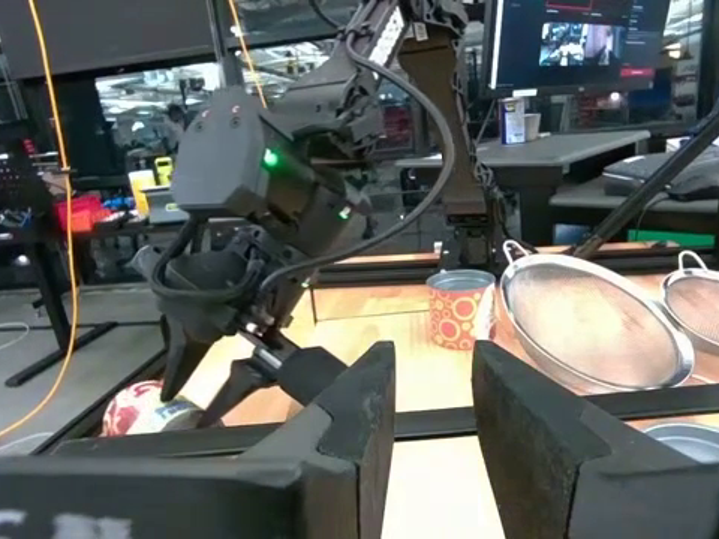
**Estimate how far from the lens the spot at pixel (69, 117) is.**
346.9 cm

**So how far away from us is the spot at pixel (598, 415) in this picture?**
6.8 cm

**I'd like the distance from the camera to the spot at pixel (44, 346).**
280.3 cm

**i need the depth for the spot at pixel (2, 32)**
299.5 cm

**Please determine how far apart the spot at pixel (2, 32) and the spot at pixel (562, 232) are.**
350.6 cm

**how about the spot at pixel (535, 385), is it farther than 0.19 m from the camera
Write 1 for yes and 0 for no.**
0

